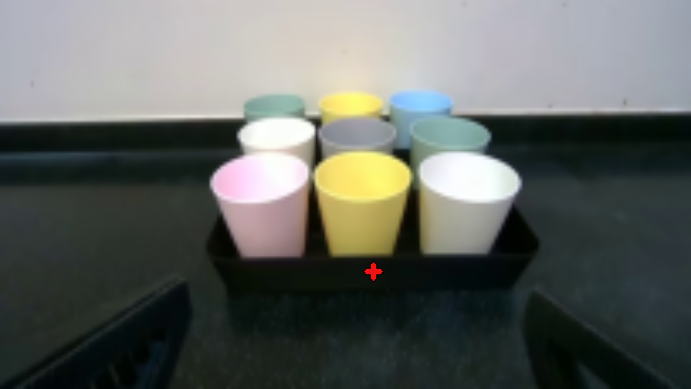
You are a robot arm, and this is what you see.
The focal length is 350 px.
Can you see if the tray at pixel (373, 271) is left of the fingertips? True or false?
false
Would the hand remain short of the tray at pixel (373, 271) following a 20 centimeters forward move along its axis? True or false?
false
